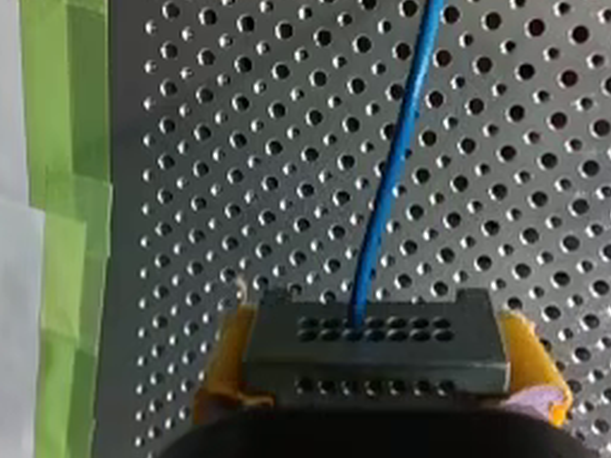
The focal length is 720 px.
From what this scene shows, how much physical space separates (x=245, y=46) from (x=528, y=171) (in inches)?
6.13

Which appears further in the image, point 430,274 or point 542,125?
point 430,274

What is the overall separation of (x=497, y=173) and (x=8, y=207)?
0.287m

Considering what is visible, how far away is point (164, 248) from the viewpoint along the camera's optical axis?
16.71 inches

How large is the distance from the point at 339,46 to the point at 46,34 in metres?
0.160

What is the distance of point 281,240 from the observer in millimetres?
404

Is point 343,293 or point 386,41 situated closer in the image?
point 386,41

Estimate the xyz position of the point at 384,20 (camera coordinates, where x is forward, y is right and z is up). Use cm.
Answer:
(34.7, 3.8, 10.1)

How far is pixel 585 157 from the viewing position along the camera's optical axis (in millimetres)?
341

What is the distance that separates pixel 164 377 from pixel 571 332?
0.808 ft

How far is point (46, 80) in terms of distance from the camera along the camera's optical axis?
40.8cm

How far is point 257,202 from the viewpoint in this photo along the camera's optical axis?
1.307 ft

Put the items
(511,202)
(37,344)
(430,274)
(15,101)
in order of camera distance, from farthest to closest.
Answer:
(37,344) > (15,101) > (430,274) > (511,202)

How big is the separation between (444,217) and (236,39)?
14.0 centimetres

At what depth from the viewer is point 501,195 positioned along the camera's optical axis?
1.190ft

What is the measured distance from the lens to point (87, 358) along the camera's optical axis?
469 mm

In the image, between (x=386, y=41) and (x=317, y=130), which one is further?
(x=317, y=130)

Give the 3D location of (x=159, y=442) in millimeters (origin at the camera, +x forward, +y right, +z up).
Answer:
(475, -94, -137)

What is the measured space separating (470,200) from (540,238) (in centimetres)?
4.1

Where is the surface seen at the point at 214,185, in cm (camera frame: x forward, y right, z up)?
(40.4, -5.0, 2.4)

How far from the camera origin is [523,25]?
32.9 cm

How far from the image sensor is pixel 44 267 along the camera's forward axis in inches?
17.85

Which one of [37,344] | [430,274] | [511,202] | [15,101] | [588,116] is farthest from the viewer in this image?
[37,344]
